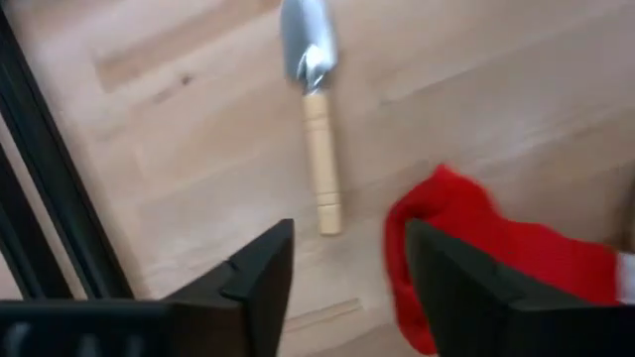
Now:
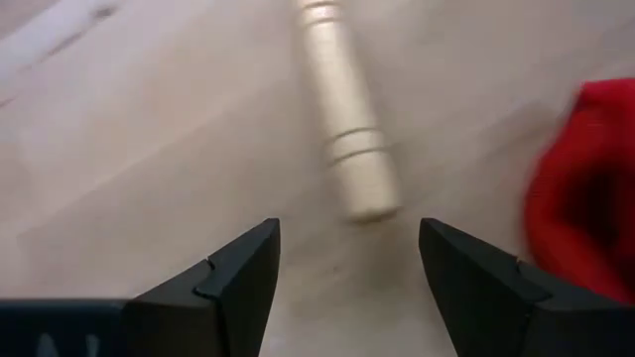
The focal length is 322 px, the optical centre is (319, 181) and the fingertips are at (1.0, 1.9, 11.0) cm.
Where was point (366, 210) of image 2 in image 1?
[327, 233]
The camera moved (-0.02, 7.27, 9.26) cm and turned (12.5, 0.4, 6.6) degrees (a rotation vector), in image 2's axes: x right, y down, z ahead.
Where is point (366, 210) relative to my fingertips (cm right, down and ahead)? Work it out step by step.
Match in image 1: (327, 233)
Lens distortion: small
Corrected for the turn = (327, 233) rotated by (-12.5, -0.4, -6.6) degrees = (336, 308)
Shift in y = 308 - 210 = 98 px
Pixels from centre = 308 - 181 = 127 px
Depth = (focal length * move down - pixels from centre * move ahead) / shift = (322 * 7.27 - 127 * 9.26) / 98 = (2340.94 - 1176.02) / 98 = 1164.92 / 98 = 11.9 cm
Right of the camera = (x - centre x) * depth / focal length = (366 - 319) * 11.9 / 322 = 1.7 cm
Down from the camera = (y - centre y) * depth / focal length = (210 - 181) * 11.9 / 322 = 1.1 cm
Offset = (right, down, depth) - fingertips = (1.7, 1.1, 11.9) - (1.0, 1.9, 11.0) = (0.7, -0.8, 0.9) cm
If I closed now, would that point be between the fingertips? maybe
